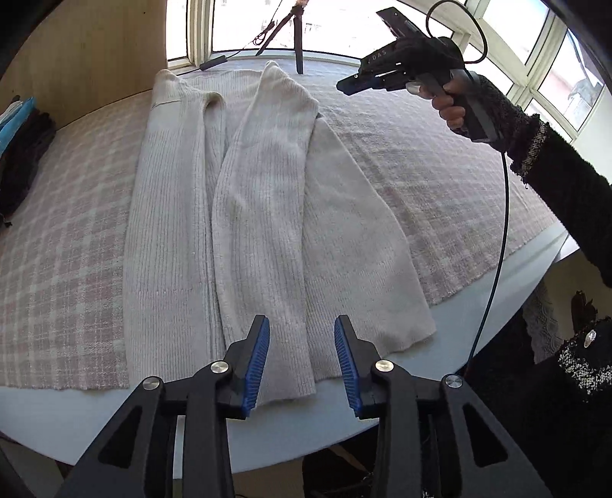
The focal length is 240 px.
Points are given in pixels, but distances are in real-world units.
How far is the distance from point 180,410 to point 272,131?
11.90 inches

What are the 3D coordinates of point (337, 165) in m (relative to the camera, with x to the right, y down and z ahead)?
(0.042, -0.110, 0.263)

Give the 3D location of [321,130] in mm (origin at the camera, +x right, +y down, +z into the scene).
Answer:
(26, -182, 298)

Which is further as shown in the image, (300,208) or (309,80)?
(309,80)

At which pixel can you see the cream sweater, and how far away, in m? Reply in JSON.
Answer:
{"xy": [245, 215], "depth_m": 0.209}

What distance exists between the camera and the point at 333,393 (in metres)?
0.16

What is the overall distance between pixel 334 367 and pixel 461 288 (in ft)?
0.56

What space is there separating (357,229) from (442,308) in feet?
0.40

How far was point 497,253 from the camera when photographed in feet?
0.86

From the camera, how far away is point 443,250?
23.9 centimetres

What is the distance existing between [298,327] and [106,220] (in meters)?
0.23

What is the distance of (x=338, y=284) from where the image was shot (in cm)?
19.3

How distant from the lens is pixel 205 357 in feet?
0.48

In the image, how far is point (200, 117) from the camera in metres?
0.26

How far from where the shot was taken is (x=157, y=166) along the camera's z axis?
22.3 cm

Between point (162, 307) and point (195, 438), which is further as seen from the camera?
point (162, 307)

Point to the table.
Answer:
(57,245)

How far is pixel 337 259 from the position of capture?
0.668 ft

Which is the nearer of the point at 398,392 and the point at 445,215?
the point at 398,392
